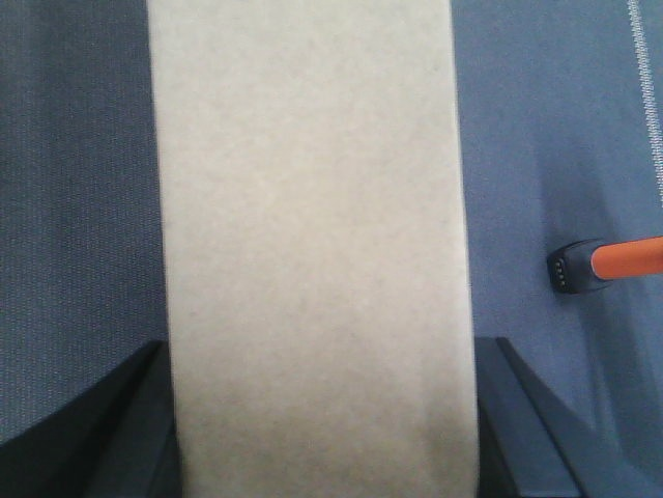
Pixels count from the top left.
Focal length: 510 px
**Question:** Which is closest to the camera between the point at (211, 165) and the point at (540, 62)?
**Answer:** The point at (211, 165).

**Question:** Is it the case that the point at (613, 435) is closer to the camera than the point at (77, 16)? Return a boolean.
**Answer:** False

**Question:** Is the point at (248, 268) farther from the camera than the point at (645, 284)? Return a boolean.
**Answer:** False

**Question:** Please verify whether the lens is less than 3 cm from the point at (412, 451). Return a boolean.
**Answer:** False

